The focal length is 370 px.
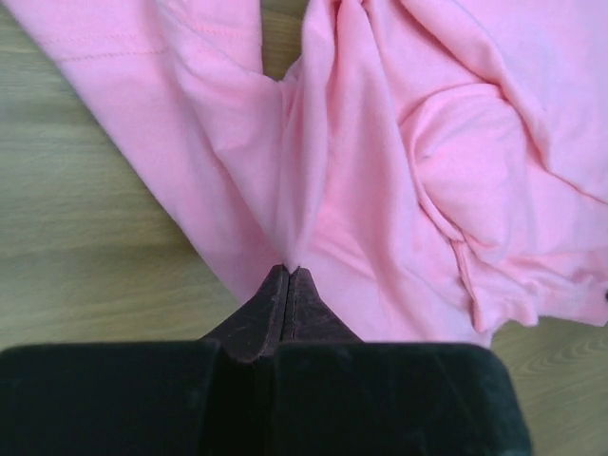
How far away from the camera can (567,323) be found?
0.33 m

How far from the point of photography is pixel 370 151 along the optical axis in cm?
17.2

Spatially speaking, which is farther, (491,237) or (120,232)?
(491,237)

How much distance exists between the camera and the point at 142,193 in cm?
16.6

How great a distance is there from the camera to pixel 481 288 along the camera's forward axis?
249mm

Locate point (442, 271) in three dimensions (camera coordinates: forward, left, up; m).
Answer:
(0.236, -0.086, -0.024)

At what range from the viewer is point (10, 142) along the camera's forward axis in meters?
0.14

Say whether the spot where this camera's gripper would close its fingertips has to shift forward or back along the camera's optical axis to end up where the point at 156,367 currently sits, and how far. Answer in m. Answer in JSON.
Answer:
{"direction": "back", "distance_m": 0.116}

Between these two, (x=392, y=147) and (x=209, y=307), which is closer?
(x=392, y=147)

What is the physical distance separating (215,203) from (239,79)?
5.5 cm

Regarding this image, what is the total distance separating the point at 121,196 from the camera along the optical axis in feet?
0.54

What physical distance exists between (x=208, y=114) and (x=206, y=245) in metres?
0.06

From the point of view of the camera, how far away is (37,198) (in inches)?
5.93

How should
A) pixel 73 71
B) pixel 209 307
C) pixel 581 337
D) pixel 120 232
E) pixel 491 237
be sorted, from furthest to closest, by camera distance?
pixel 581 337, pixel 491 237, pixel 209 307, pixel 120 232, pixel 73 71

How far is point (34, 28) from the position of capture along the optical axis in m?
0.13

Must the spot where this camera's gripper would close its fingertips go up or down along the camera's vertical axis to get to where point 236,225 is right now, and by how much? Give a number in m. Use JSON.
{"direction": "up", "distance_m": 0.020}

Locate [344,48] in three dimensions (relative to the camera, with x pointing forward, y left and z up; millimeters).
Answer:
(160, -16, 80)

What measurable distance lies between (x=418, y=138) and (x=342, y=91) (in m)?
0.05

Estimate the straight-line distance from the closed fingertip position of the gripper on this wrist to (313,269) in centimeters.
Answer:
3.8

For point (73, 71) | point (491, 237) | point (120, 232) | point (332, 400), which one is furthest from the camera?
point (491, 237)

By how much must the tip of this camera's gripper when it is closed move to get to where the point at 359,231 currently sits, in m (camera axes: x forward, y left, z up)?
(0.039, -0.033, 0.017)

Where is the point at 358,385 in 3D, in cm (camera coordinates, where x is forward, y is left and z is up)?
(3.2, -0.4, -1.3)

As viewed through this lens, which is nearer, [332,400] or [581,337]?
[332,400]

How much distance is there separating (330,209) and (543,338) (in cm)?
26.1

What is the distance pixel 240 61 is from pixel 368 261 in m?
0.11

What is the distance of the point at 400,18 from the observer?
17.0cm

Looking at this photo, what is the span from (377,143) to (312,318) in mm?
105
